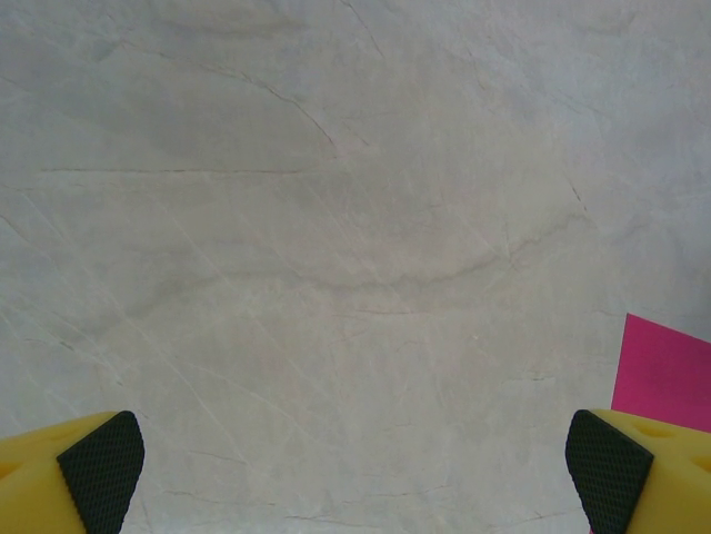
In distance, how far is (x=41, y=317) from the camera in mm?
159

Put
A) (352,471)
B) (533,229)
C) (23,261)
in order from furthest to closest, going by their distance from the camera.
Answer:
1. (533,229)
2. (352,471)
3. (23,261)

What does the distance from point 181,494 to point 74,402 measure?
5.6 centimetres

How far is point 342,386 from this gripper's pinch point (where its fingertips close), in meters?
0.11

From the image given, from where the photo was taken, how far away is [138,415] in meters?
0.17

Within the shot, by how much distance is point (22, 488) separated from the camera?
2.47 inches

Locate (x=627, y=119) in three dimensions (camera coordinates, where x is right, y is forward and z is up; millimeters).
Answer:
(186, 289, 100)

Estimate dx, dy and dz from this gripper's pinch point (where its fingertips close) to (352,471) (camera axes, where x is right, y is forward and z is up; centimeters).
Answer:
(0.1, 11.4, -6.1)

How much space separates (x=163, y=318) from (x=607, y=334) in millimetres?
262

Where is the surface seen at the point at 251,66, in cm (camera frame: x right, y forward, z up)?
(-4.3, 19.1, 8.9)

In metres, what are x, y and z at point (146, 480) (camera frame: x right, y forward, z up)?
(-0.081, 0.171, -0.084)

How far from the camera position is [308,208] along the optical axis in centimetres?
20.0

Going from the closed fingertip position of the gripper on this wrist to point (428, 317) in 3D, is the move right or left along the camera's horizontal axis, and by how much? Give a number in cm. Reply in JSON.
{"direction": "right", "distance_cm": 4.0}

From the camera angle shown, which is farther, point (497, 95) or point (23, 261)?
point (497, 95)

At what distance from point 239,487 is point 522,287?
180 mm

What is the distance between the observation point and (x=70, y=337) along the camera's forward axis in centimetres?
16.3

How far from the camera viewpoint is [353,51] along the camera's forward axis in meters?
0.21

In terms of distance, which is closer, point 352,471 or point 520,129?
point 352,471

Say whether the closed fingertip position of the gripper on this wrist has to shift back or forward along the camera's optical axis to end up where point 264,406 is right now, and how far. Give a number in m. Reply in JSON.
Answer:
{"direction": "forward", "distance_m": 0.098}

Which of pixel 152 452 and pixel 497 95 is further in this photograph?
pixel 497 95

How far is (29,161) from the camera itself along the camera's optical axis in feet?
0.52

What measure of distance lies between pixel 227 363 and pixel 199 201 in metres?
0.07

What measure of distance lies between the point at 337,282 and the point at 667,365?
0.25 meters

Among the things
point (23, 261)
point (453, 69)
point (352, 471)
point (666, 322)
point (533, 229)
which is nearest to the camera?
point (23, 261)

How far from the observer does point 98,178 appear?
0.17 metres

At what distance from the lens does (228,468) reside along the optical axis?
0.604 feet

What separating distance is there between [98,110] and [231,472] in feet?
0.51
